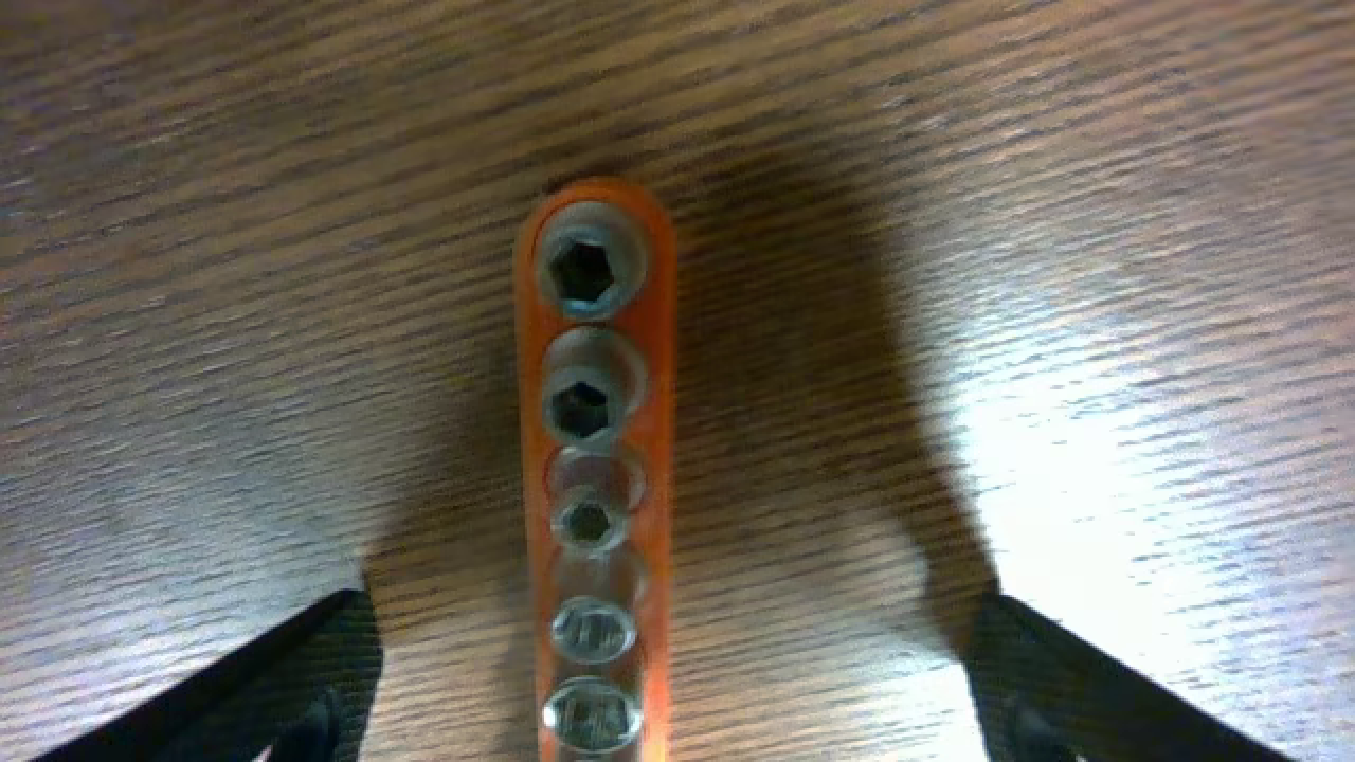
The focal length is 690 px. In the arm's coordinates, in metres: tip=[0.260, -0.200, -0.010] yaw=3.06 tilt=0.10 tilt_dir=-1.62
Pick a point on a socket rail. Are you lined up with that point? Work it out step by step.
Socket rail: at (598, 487)
Where the gripper would land: (670, 618)
Gap right in the image ≈ -0.008 m
Gap up in the image ≈ 0.030 m
Image right, in the arm's axes = (cos(yaw), sin(yaw)) = (cos(3.06), sin(3.06)) = (-0.997, 0.082)
Image up, in the arm's axes = (-sin(yaw), cos(yaw)) = (-0.082, -0.997)
Move = gap right × image right + gap up × image up = -0.008 × (-0.997, 0.082) + 0.030 × (-0.082, -0.997) = (0.006, -0.031) m
Target = tip + move = (0.260, -0.200) + (0.006, -0.031) = (0.266, -0.231) m
Length of the move = √(0.006² + (-0.031)²) = 0.032 m
Lined up (within 0.02 m)? 0.032 ≥ 0.02, so no
